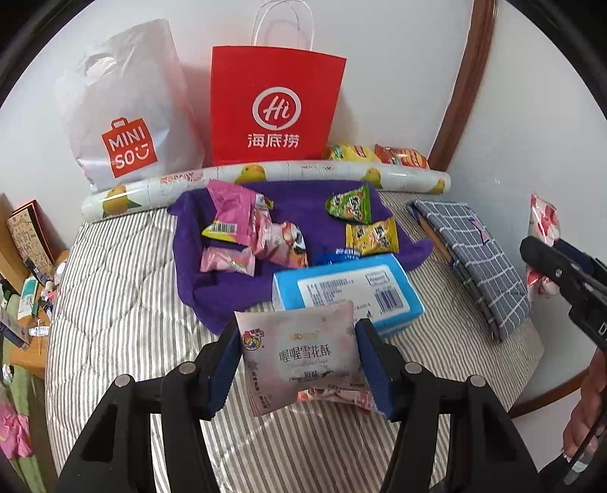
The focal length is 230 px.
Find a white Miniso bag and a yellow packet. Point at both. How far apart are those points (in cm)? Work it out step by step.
White Miniso bag: at (127, 117), depth ≈ 22.5 cm
Yellow packet: at (374, 238), depth ≈ 32.6 cm
Difference in the image plane ≈ 41.2 cm
Depth difference = 32.6 − 22.5 = 10.1 cm
Straight-line distance = √(difference in the image plane² + depth difference²) = √(41.2² + 10.1²) = 42.4 cm
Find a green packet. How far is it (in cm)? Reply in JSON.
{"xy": [351, 206], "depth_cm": 37.2}
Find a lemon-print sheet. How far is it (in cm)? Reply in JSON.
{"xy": [148, 194], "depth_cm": 31.5}
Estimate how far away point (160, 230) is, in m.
0.327
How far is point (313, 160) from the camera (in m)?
0.410
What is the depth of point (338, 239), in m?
0.364
